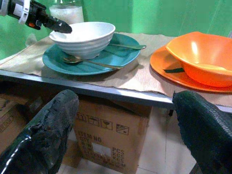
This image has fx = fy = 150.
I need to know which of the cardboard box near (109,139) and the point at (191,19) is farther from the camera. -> the cardboard box near (109,139)
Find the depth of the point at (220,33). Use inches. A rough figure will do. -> 18in
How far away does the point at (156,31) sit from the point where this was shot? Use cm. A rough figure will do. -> 52cm
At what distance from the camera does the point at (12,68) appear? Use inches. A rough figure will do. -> 14in
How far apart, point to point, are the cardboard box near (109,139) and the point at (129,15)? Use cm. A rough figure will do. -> 49cm
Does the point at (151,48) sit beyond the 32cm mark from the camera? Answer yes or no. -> yes
